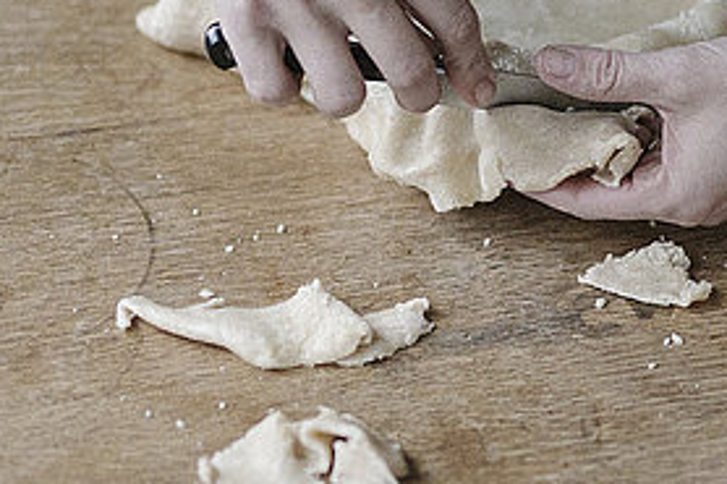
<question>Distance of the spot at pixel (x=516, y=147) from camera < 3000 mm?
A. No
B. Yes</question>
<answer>B. Yes</answer>
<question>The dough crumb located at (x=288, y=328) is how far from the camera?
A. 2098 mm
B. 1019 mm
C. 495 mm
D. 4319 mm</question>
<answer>B. 1019 mm</answer>
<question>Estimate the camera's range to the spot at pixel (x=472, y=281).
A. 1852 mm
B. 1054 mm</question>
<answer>B. 1054 mm</answer>
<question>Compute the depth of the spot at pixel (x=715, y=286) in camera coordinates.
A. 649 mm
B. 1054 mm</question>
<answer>B. 1054 mm</answer>
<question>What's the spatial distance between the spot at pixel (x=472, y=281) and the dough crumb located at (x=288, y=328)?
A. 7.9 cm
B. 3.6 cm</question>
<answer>A. 7.9 cm</answer>
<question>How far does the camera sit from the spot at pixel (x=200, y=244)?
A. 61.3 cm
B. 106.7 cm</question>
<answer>B. 106.7 cm</answer>
